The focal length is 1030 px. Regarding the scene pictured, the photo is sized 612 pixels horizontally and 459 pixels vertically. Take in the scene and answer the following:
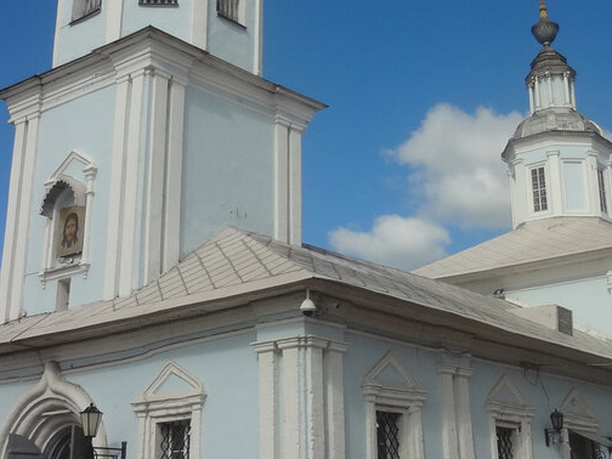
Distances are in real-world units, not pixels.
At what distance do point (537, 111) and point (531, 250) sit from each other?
5.89 m

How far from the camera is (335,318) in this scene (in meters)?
13.1

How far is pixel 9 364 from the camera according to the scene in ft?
54.1

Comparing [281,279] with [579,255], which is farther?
[579,255]

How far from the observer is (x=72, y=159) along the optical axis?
17.6 meters

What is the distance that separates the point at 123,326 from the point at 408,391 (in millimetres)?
4043

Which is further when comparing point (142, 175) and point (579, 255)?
point (579, 255)

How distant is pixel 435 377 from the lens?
48.4 feet

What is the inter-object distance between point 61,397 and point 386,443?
495 centimetres

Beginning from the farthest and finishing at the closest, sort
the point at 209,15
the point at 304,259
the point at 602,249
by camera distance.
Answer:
1. the point at 602,249
2. the point at 209,15
3. the point at 304,259

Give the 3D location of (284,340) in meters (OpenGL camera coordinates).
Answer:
(-0.26, -1.36, -12.84)

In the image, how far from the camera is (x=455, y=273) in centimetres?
2511

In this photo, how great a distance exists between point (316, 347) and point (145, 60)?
6377 mm

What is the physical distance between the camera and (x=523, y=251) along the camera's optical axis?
25.5 m

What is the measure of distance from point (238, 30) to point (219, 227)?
3.85 meters

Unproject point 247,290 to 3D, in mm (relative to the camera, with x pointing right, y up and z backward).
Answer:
(-735, -756, -13001)

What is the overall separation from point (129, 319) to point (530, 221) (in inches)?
662

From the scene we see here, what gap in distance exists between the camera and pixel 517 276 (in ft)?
81.3

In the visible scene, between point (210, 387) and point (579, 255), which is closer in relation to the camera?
point (210, 387)

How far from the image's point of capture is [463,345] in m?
15.2

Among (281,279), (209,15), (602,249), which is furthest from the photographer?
(602,249)

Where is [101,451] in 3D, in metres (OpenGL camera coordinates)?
(-2.80, -3.01, -14.44)

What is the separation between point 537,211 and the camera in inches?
1126
